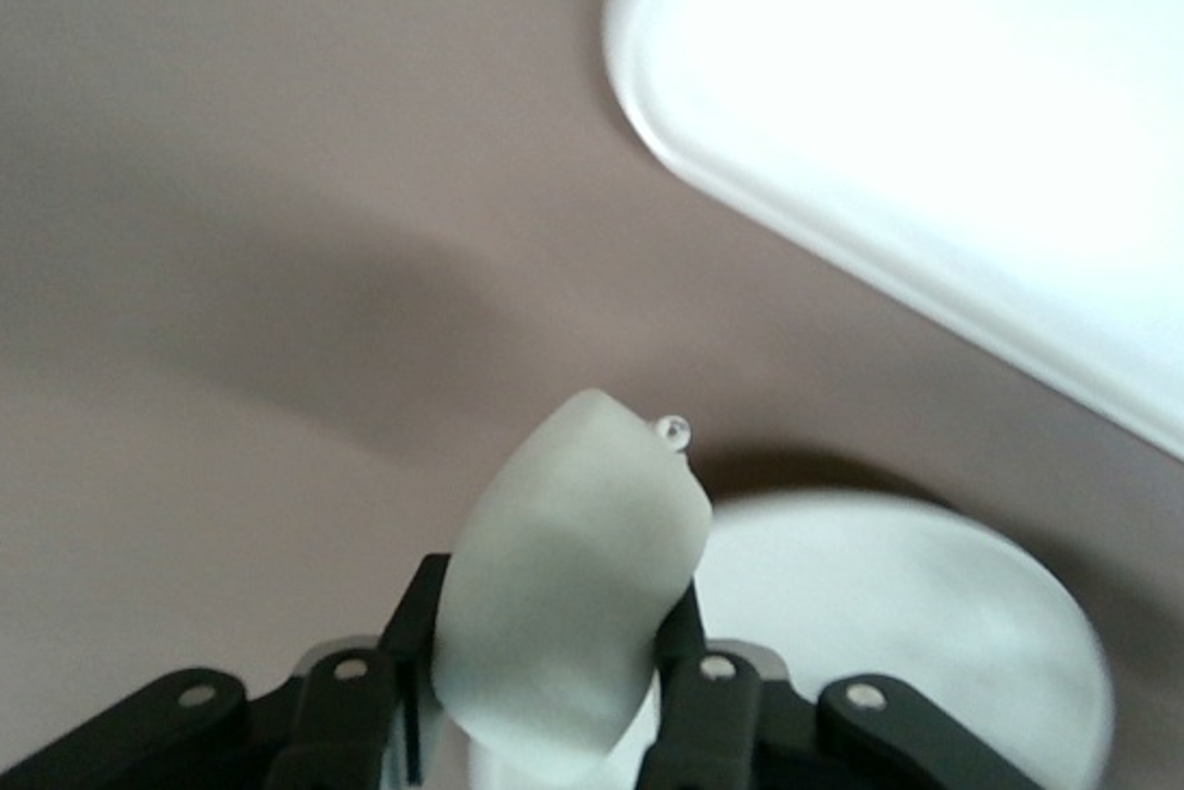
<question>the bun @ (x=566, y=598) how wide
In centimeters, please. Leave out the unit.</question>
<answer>3.4</answer>
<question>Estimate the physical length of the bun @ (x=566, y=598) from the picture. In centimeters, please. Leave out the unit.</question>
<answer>5.7</answer>
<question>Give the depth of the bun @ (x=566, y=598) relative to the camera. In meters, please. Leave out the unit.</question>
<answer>0.128</answer>
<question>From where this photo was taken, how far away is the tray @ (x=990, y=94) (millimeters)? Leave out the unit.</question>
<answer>206</answer>
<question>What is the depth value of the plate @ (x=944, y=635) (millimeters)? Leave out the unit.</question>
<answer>263</answer>
